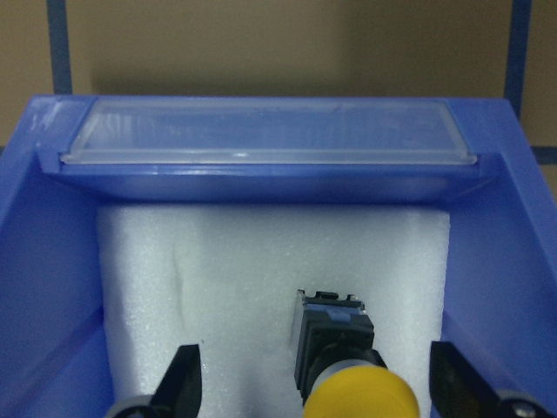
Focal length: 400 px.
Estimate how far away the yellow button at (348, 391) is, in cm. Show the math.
Actual size ≈ 3.3 cm
Opposite edges: (312, 391), (412, 391)
Size in the image = 412 - 312 = 100 px
Distance = focal length · actual size / size in the image = 400 · 3.3 / 100 = 13.2 cm
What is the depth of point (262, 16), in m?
0.205
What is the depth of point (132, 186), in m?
0.172
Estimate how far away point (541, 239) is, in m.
0.131
